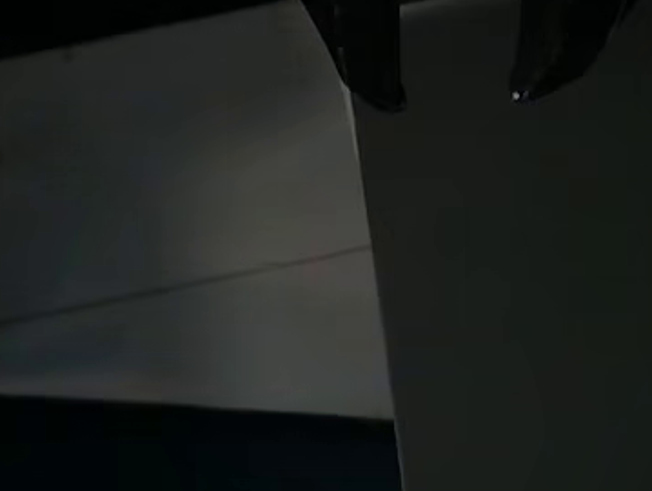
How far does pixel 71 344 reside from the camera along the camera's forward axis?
85.1 cm

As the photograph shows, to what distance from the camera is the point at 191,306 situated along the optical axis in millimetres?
827

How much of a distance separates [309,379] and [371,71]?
2.650ft

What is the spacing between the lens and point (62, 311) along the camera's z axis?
0.832m

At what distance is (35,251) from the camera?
79.9 cm

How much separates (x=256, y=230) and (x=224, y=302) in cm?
9.9

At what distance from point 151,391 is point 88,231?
214mm

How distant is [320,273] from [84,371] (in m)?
0.300

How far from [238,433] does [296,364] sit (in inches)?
4.67

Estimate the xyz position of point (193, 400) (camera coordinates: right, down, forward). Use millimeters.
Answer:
(-155, 183, 889)

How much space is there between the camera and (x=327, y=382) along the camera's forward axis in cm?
87.8

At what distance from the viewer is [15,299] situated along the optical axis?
824 millimetres

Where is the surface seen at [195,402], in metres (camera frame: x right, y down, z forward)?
(-0.153, 0.185, 0.890)

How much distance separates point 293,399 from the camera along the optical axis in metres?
0.889

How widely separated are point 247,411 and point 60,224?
0.309 m

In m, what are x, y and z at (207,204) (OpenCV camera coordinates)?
(-0.123, -0.044, 0.770)

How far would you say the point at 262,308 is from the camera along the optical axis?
32.59 inches

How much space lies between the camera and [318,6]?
0.080 metres
